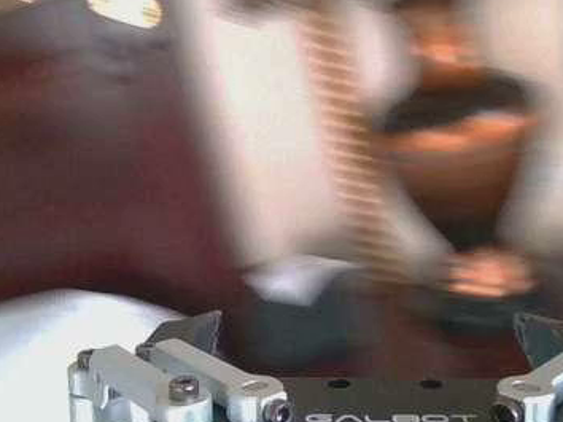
Prompt: Say the depth of point (288, 120).
Response: 94.9 centimetres

Prompt: So how far away from us is point (140, 214) in this picture?
Response: 94.8 centimetres

Prompt: Camera-to-point (260, 31) range?
Response: 91.1 centimetres

Prompt: I want to know how far point (121, 80) is from the camera.
Response: 88.1 centimetres

Prompt: How far away does point (135, 191) sit from the point where this was shot?
Response: 93.4 centimetres

Prompt: what is distance of point (267, 89) to the camera
Response: 93.8 centimetres

